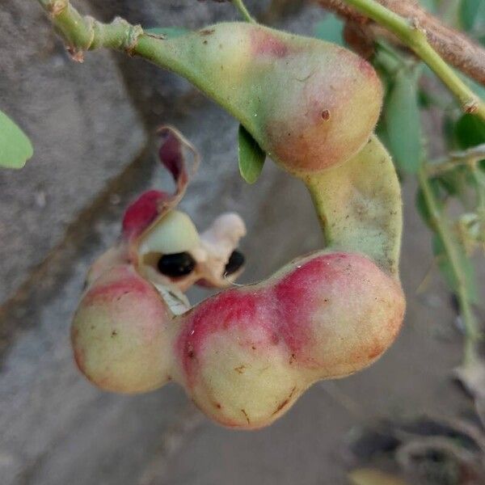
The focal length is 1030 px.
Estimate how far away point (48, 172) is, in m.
0.19
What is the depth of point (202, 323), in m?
0.15
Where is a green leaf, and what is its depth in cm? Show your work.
Pixel: (404, 120)
Edge pixels: (402, 69), (406, 171)
Apparent size = √((406 − 402)² + (171 − 69)²) = 102 px
Actual size ≈ 2.0 cm
Depth = focal length × actual size ÷ apparent size = 1030 × 2.0 ÷ 102 = 20.2 cm
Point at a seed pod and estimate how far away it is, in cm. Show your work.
Pixel: (283, 90)
Edge pixels: (141, 40), (372, 131)
Apparent size = √((372 − 141)² + (131 − 40)²) = 248 px
Actual size ≈ 3.5 cm
Depth = focal length × actual size ÷ apparent size = 1030 × 3.5 ÷ 248 = 14.5 cm
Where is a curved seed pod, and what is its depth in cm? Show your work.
Pixel: (261, 317)
Edge pixels: (96, 382), (397, 251)
Apparent size = √((397 − 96)² + (382 − 251)²) = 328 px
Actual size ≈ 4.7 cm
Depth = focal length × actual size ÷ apparent size = 1030 × 4.7 ÷ 328 = 14.8 cm
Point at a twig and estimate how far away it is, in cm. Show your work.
Pixel: (455, 268)
Edge pixels: (423, 166), (474, 359)
Apparent size = √((474 − 423)² + (359 − 166)²) = 200 px
Actual size ≈ 4.3 cm
Depth = focal length × actual size ÷ apparent size = 1030 × 4.3 ÷ 200 = 22.1 cm
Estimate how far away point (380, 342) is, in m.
0.14
